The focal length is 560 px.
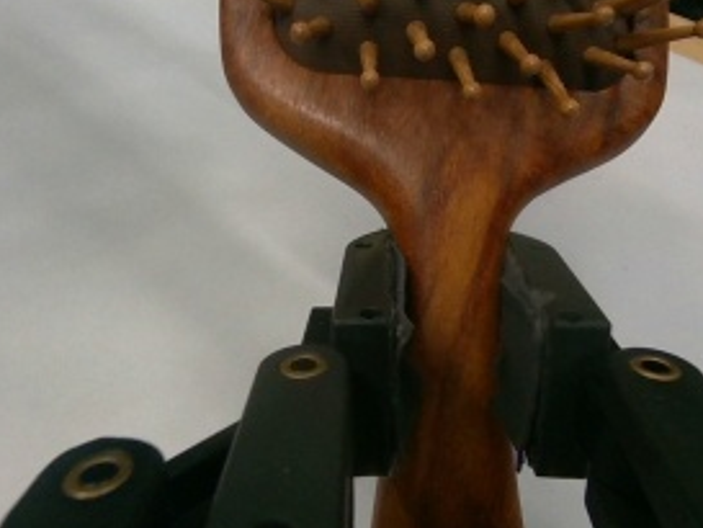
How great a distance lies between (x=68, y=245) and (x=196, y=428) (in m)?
0.110

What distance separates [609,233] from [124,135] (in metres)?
0.249

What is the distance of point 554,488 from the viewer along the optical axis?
0.183 meters

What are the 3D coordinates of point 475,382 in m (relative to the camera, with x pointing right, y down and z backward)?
(0.019, 0.018, -0.083)

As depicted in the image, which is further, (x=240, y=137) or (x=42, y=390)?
(x=240, y=137)

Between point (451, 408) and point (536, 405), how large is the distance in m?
0.015

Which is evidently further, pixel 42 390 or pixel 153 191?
pixel 153 191

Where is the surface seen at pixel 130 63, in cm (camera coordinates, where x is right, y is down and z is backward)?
(-13.3, -12.1, -34.3)

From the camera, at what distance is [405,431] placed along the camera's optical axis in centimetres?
8.0

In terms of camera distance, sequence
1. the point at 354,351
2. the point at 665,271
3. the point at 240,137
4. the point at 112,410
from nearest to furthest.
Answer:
the point at 354,351, the point at 112,410, the point at 665,271, the point at 240,137

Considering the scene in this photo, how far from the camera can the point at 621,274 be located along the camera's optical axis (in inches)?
9.41

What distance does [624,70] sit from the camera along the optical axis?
0.080 meters

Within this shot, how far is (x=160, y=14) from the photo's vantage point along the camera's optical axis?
0.379 meters

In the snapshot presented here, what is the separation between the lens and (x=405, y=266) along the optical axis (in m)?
0.084

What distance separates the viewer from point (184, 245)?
0.828ft

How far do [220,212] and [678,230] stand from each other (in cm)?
21.6

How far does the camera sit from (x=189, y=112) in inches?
12.33

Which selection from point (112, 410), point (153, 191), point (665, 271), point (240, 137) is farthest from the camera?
point (240, 137)

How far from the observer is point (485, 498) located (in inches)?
3.11

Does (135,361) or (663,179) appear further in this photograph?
(663,179)

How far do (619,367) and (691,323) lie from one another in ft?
0.624

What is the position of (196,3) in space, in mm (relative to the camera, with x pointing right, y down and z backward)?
(-106, -179, -388)
